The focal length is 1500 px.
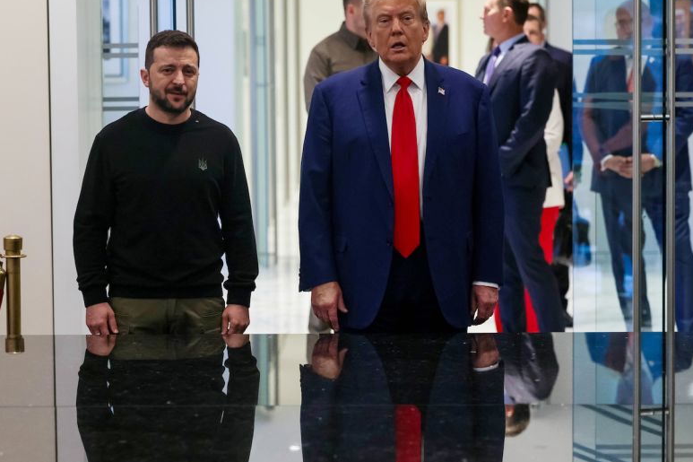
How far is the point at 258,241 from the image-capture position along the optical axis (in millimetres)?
10810

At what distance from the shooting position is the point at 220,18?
9883mm

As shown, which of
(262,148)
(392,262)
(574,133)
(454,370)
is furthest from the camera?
(262,148)

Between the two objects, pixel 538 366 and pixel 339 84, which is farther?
pixel 339 84

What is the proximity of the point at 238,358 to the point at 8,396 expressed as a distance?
53 centimetres

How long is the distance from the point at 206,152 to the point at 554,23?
555 centimetres

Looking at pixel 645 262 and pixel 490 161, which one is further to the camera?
pixel 645 262

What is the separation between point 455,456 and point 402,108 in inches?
77.7

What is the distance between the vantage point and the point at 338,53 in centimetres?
694

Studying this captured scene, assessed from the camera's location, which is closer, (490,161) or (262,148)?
(490,161)

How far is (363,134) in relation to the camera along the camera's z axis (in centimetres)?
375

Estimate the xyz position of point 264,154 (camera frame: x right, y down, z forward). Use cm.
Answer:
(-61, -56, 1103)

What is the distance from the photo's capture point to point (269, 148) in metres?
11.2

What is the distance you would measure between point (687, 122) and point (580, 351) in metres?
3.84

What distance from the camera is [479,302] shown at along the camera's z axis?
3.80 m

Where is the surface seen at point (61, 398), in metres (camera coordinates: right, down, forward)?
(-0.45, 0.27, 2.36)

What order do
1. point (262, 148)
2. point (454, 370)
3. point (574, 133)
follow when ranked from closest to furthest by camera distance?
point (454, 370)
point (574, 133)
point (262, 148)

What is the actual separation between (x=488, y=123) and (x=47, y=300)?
2.76 m

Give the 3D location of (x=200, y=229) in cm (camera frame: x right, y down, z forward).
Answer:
(-39, 0, 399)

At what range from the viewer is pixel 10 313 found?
11.6 feet

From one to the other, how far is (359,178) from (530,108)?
2997mm

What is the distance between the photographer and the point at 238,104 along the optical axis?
34.3ft

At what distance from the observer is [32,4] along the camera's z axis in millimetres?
5990
